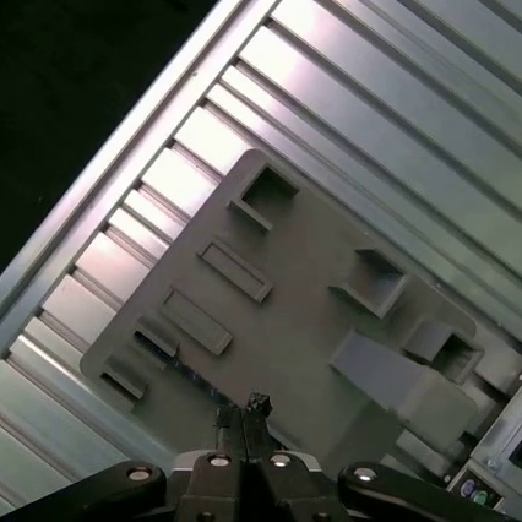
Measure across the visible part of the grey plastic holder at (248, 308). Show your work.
Real size ≈ 21.8 cm
Opposite edges: (164, 254), (396, 438)
Apparent size = √((396 − 164)² + (438 − 254)²) = 296 px
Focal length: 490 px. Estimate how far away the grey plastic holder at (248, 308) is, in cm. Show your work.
Distance = focal length × real size / apparent size = 490 × 21.8 / 296 = 36.1 cm
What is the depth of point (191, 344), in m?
0.351
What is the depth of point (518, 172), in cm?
36.6
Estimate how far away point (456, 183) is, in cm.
36.6
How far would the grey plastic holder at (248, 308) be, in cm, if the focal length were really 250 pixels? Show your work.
Distance = focal length × real size / apparent size = 250 × 21.8 / 296 = 18.4 cm
